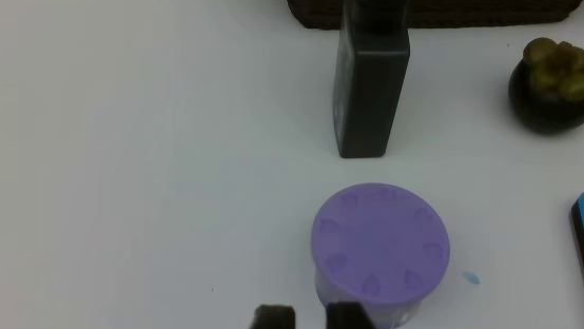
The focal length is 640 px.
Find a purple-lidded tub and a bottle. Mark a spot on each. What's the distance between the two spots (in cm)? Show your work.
Purple-lidded tub: pixel (380, 244), depth ≈ 35.0 cm
Bottle: pixel (373, 57), depth ≈ 36.9 cm
Offset in the image plane ≈ 10.5 cm
Depth offset = 36.9 − 35.0 = 1.9 cm
Total distance = √(offset in the image plane² + depth offset²) = √(10.5² + 1.9²) = 10.7 cm
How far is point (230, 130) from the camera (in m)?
0.462
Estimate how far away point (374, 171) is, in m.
0.444
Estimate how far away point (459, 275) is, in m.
0.399
